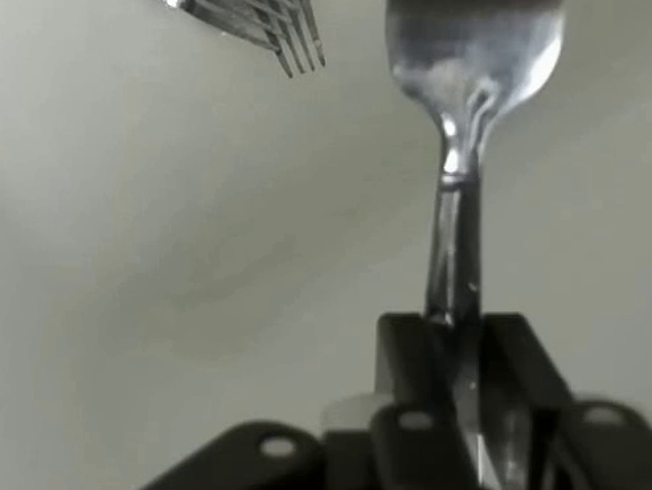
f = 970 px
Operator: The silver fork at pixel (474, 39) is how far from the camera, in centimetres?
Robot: Roughly 16.1 centimetres from the viewpoint.
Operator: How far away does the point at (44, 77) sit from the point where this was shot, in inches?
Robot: Roughly 16.0 inches from the viewpoint.
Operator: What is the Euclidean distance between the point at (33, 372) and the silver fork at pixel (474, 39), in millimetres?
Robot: Around 254 millimetres.
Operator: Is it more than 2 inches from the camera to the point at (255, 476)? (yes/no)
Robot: yes
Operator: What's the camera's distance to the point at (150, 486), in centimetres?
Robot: Depth: 11.1 centimetres.
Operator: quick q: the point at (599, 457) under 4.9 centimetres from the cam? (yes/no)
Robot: no
